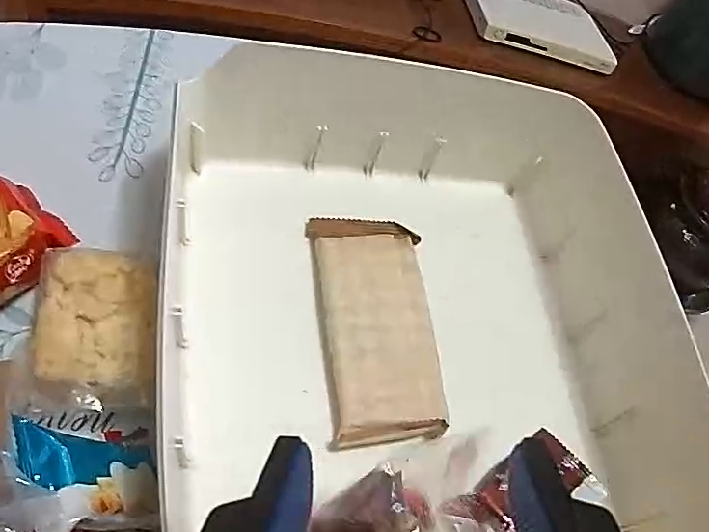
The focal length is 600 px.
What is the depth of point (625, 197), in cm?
31.2
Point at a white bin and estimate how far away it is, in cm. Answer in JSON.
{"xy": [658, 270], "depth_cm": 28.9}
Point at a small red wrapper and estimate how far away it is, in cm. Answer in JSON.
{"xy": [484, 521], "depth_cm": 27.6}
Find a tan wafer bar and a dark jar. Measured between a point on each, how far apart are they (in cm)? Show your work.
Tan wafer bar: at (378, 328), depth ≈ 29.6 cm
Dark jar: at (706, 232), depth ≈ 121.9 cm
Offset in the image plane ≈ 72.2 cm
Depth offset = 121.9 − 29.6 = 92.3 cm
Total distance = √(offset in the image plane² + depth offset²) = √(72.2² + 92.3²) = 117.2 cm
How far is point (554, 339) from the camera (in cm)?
35.0
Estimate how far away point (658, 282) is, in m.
0.289
